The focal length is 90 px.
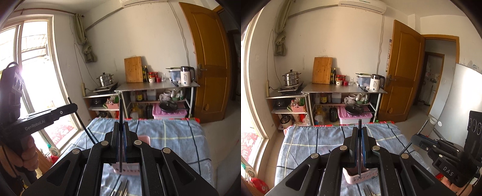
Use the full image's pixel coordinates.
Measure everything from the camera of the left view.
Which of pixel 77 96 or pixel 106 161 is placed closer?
pixel 106 161

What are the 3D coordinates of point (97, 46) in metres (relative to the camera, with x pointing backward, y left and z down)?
(-1.584, 0.456, -1.086)

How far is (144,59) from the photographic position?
1.415 metres

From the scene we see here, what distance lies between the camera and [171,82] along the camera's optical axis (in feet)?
3.893

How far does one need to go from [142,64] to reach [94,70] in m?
1.012

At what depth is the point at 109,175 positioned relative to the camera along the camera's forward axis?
293mm

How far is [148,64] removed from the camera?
1.422m

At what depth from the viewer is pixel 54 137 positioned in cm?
159.9

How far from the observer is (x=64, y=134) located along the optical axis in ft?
5.516

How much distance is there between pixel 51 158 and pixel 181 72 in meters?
2.046

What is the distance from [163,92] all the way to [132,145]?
1.602 metres

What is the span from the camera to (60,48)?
1085 mm

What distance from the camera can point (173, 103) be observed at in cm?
123.1

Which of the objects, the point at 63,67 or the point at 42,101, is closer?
the point at 63,67

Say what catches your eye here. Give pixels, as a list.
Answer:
- large window [34, 67]

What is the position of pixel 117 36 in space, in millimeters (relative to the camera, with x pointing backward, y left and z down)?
(-1380, 46, -1179)

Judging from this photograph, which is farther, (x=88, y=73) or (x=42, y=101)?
(x=42, y=101)

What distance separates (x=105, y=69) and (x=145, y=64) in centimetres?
77.1
